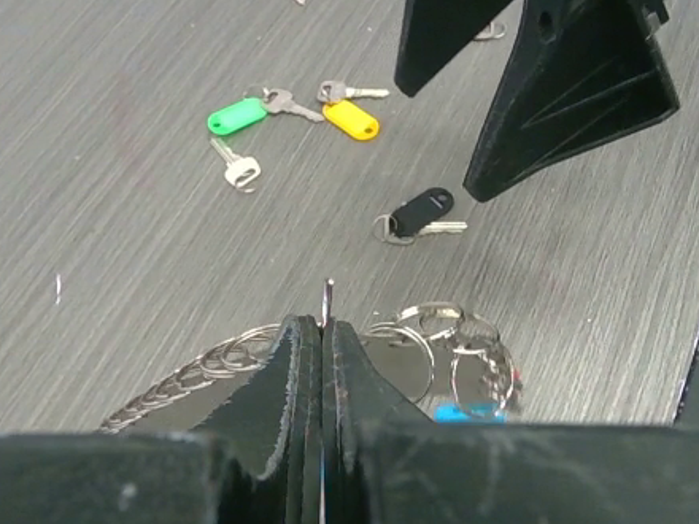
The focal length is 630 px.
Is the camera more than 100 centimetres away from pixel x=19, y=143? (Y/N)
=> N
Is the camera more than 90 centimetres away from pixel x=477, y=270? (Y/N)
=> N
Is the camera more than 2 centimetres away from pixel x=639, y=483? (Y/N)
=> Y
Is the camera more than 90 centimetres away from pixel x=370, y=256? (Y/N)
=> N
